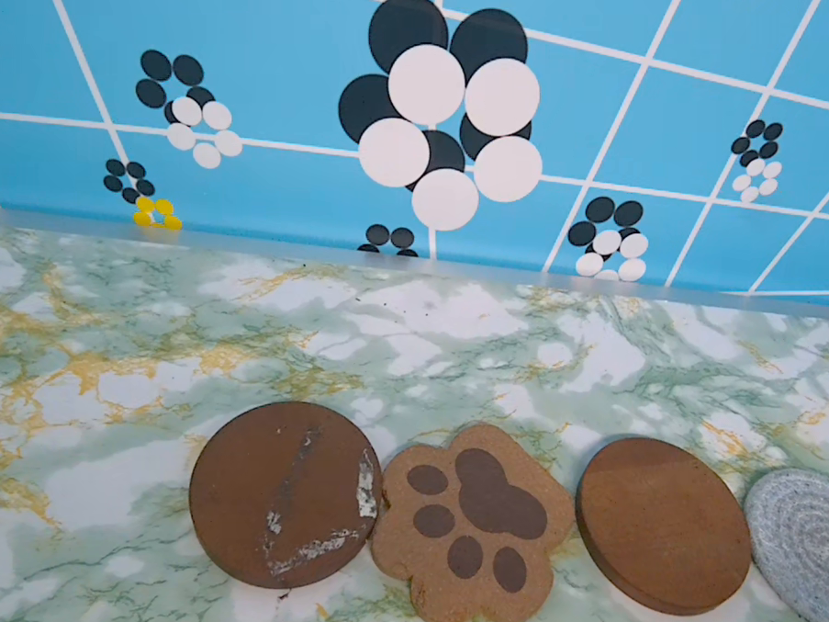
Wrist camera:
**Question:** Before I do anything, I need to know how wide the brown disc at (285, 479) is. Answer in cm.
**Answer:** 11.0 centimetres

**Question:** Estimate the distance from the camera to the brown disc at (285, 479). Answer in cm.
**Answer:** 37.2 centimetres

